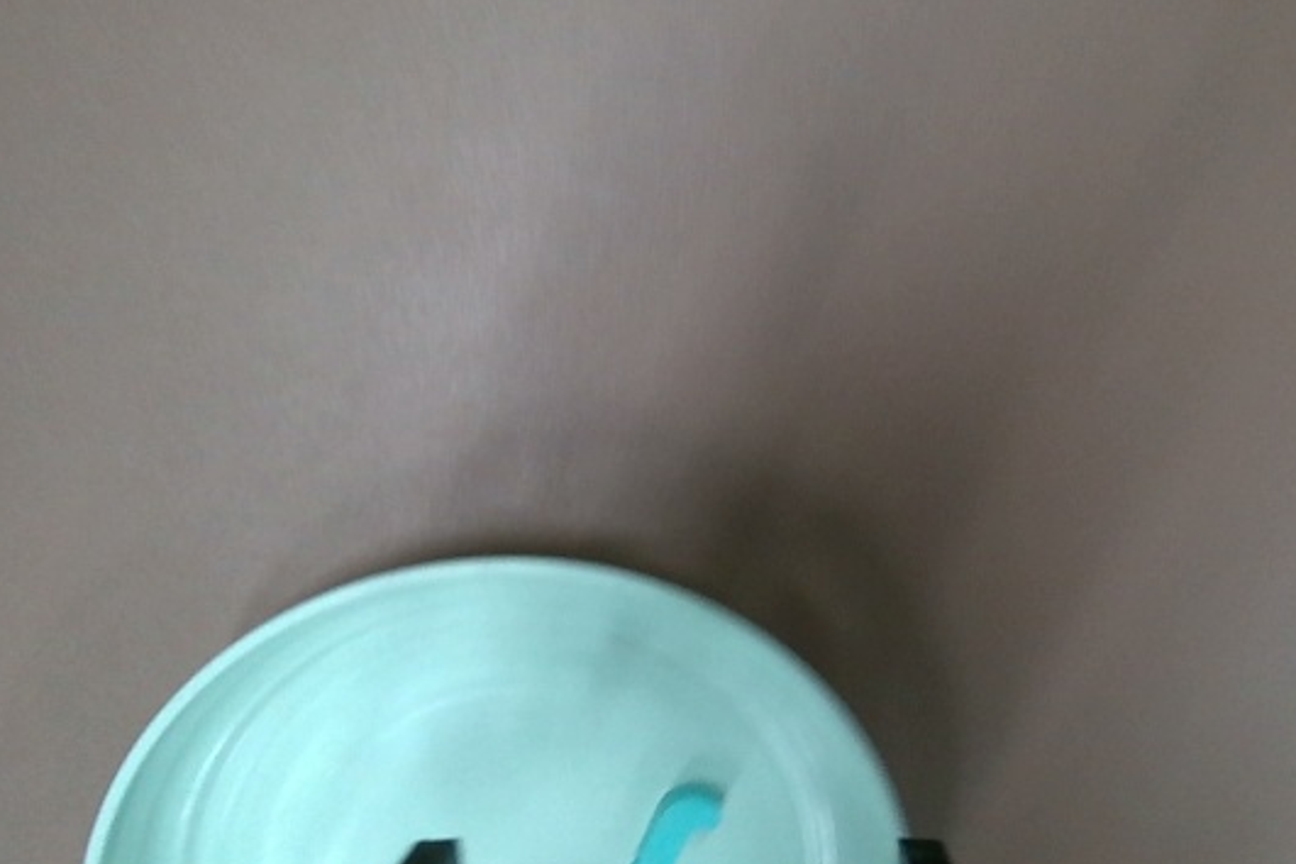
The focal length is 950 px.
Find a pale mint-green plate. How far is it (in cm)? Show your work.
Location: (518, 709)
Edge pixels: (96, 826), (899, 826)
Span in pixels = 899 - 96 = 803 px
True span: about 18.4 cm
Distance = focal length * true span / span in pixels = 950 * 18.4 / 803 = 21.8 cm
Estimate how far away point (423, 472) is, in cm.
22.7
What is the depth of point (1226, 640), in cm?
25.9
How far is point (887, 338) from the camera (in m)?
0.23
